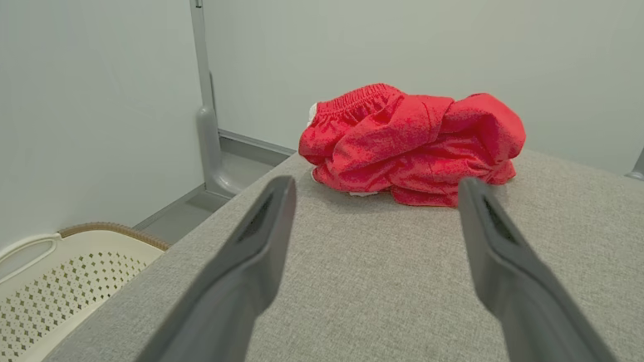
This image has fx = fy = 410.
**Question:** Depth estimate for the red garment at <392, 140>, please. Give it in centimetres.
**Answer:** ~32.8cm

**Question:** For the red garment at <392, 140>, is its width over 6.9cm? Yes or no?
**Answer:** Yes

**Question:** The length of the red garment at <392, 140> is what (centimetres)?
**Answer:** ~18.6cm

